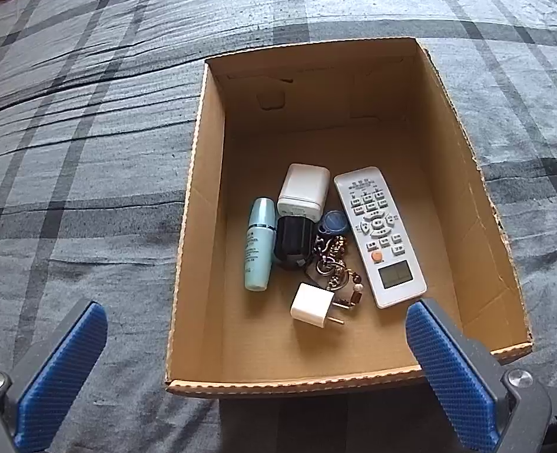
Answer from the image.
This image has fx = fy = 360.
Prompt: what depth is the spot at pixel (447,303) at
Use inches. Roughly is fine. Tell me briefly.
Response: Close to 12 inches.

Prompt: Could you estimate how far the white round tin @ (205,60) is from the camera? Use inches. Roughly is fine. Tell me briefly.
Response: No white round tin in view, so I can't say.

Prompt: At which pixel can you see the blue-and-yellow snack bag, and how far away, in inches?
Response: This image doesn't seem to have a blue-and-yellow snack bag in it.

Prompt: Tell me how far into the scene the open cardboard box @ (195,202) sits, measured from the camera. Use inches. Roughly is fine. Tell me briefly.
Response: 10 inches from the camera.

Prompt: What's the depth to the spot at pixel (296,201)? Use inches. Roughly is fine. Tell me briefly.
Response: Depth: 13 inches.

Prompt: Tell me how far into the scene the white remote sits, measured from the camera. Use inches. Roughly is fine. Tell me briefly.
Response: About 12 inches from the camera.

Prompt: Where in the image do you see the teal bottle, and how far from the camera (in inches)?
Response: (260,244), 13 inches

